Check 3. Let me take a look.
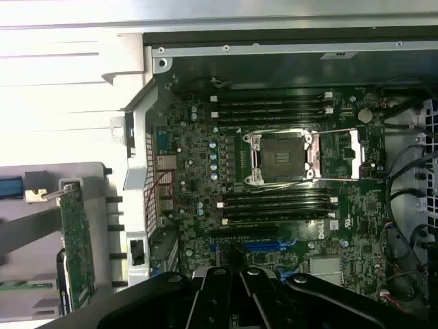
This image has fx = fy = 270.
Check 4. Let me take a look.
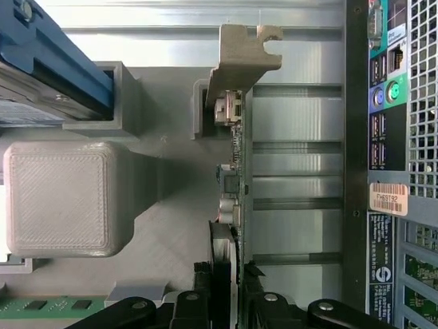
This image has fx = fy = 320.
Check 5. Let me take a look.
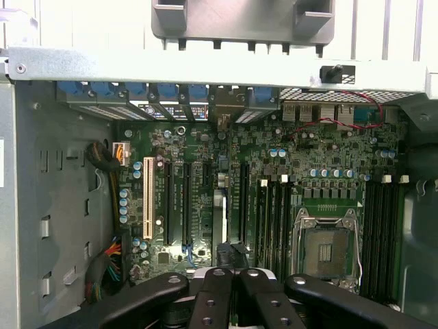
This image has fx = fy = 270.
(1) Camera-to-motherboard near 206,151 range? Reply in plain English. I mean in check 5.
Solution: Maybe 29.4 cm.
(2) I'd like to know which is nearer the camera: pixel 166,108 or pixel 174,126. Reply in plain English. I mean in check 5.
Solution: It looks like pixel 166,108 is nearer.
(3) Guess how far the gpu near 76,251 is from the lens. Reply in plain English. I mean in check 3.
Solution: It's about 31.0 cm away.
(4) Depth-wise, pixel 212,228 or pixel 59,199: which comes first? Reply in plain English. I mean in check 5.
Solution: Pixel 59,199.
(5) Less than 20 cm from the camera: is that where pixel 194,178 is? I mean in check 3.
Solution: no
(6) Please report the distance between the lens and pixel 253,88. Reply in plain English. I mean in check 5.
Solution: Maybe 17.2 cm.
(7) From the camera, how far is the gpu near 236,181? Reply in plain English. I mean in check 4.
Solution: I'd estimate 14.7 cm.
